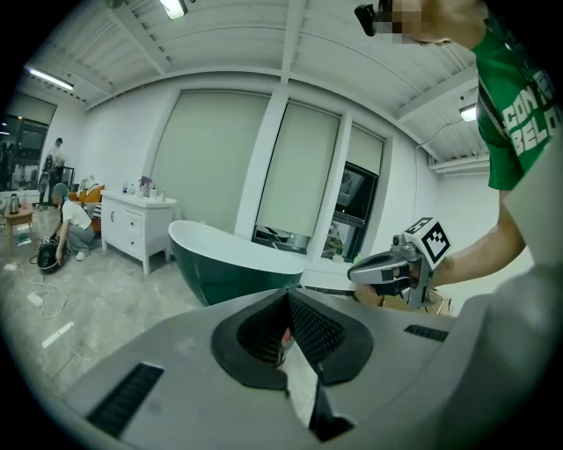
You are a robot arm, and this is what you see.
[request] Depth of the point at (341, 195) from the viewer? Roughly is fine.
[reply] 183 centimeters
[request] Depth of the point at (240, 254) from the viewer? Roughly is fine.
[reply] 136 centimeters
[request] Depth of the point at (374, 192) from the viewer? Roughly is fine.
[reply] 182 centimeters
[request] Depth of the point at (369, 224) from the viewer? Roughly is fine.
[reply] 183 centimeters
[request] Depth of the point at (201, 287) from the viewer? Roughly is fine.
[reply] 88 centimeters
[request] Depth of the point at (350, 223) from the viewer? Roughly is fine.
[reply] 191 centimeters
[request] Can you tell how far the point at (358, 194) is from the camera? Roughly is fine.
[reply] 186 centimeters
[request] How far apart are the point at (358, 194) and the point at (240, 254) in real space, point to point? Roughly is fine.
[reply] 185 centimeters
